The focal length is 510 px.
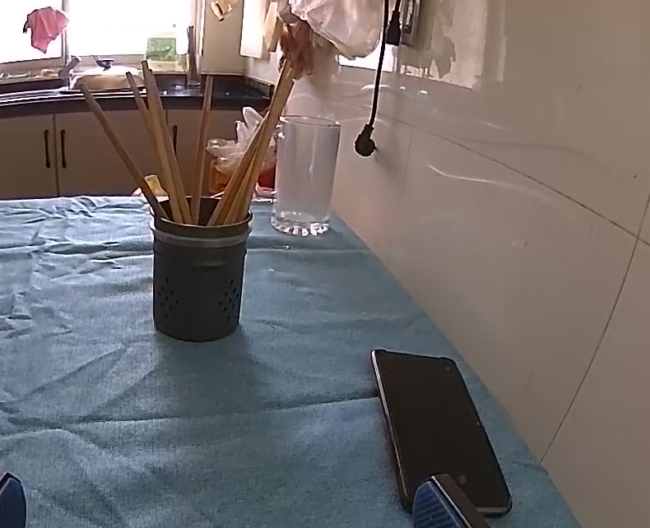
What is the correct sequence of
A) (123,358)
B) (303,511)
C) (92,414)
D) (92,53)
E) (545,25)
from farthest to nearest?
(92,53) → (545,25) → (123,358) → (92,414) → (303,511)

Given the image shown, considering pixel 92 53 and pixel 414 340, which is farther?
pixel 92 53

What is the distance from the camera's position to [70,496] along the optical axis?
0.23 meters

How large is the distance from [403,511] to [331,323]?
0.22 meters

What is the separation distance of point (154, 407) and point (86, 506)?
9.7 centimetres

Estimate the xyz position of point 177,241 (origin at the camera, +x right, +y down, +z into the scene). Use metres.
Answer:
(-0.109, -0.018, 0.366)

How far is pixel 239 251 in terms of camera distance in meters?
0.39

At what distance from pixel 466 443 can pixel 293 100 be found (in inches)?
48.68

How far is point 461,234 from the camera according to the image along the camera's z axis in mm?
663

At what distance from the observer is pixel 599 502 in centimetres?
39.6

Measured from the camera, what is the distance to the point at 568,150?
18.61 inches

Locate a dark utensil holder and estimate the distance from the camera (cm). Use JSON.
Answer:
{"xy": [200, 286], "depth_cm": 38.3}

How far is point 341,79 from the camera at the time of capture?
104.7 cm

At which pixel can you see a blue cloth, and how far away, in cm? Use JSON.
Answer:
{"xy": [64, 344], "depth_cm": 36.1}

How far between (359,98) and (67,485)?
2.896ft

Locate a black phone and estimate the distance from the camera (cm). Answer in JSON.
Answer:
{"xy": [434, 426], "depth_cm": 33.5}

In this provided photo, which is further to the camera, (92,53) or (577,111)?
(92,53)

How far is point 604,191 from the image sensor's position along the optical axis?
42.9cm

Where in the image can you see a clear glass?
(304, 177)

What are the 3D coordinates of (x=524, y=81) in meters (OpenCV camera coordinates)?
(0.236, -0.213, 0.526)

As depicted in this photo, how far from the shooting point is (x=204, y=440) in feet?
0.97
